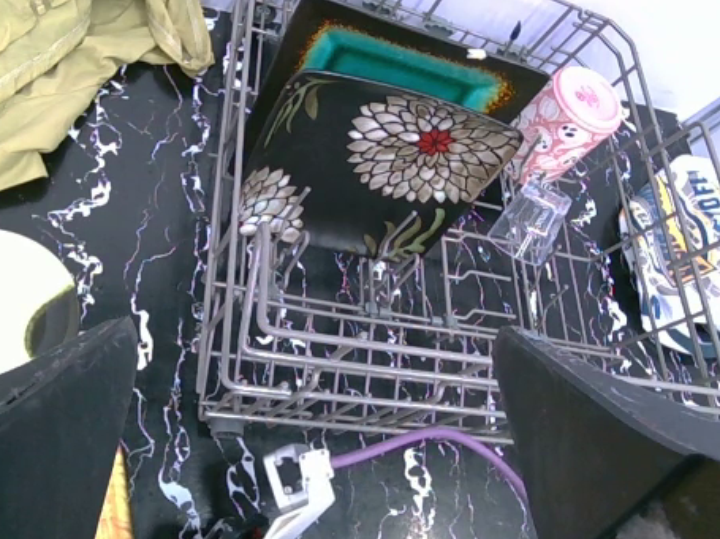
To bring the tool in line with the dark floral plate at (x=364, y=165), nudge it right.
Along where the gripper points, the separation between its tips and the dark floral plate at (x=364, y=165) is three hundred six millimetres.
